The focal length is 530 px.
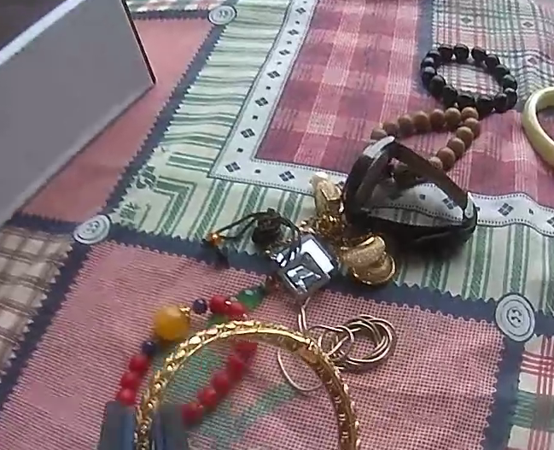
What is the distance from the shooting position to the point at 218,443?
0.729 ft

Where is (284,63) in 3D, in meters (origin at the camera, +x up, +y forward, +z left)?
(0.121, 0.387, -0.010)

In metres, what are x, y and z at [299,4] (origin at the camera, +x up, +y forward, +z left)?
(0.193, 0.436, -0.028)

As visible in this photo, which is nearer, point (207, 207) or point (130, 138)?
point (207, 207)

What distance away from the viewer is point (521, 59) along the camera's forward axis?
0.358 m

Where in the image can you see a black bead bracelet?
[468,79]

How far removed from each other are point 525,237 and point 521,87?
5.35 inches

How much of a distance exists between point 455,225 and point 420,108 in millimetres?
112

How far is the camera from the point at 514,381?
223 mm

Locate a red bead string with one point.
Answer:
(216, 371)

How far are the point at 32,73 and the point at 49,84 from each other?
0.016 metres

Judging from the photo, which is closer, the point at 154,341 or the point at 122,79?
the point at 154,341

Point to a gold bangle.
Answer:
[334, 421]

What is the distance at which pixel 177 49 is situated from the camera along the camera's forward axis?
0.420m

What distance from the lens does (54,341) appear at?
0.858 feet

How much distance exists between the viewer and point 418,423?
21.6 centimetres

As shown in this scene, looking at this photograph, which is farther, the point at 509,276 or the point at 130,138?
the point at 130,138

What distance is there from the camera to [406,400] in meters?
0.224

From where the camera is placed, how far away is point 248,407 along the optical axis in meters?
0.231

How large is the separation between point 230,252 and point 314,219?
5.0 centimetres
